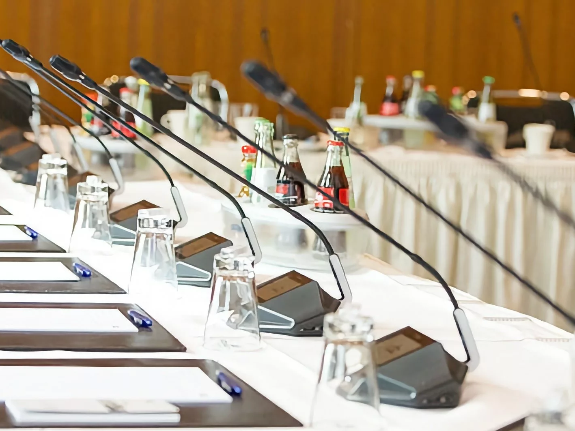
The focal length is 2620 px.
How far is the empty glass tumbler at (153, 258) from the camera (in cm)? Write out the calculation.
Opposite edges: (160, 207), (152, 296)
Real size across the line of sight ≈ 13.2 cm
Size in the image = √((160 - 152)² + (296 - 207)²) = 89 px
Distance = focal length × real size / size in the image = 2620 × 13.2 / 89 = 388.6 cm
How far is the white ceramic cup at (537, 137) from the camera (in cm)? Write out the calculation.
Opposite edges: (522, 130), (555, 130)
Real size across the line of sight ≈ 9.1 cm
Size in the image = 555 - 522 = 33 px
Distance = focal length × real size / size in the image = 2620 × 9.1 / 33 = 722.5 cm
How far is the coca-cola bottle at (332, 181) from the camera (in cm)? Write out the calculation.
Opposite edges: (342, 141), (327, 213)
Real size across the line of sight ≈ 11.7 cm
Size in the image = √((342 - 327)² + (213 - 141)²) = 74 px
Distance = focal length × real size / size in the image = 2620 × 11.7 / 74 = 414.2 cm
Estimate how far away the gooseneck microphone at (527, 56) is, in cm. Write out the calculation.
Opposite edges: (515, 12), (538, 89)
Real size across the line of sight ≈ 34.0 cm
Size in the image = √((538 - 515)² + (89 - 12)²) = 80 px
Distance = focal length × real size / size in the image = 2620 × 34.0 / 80 = 1113.5 cm
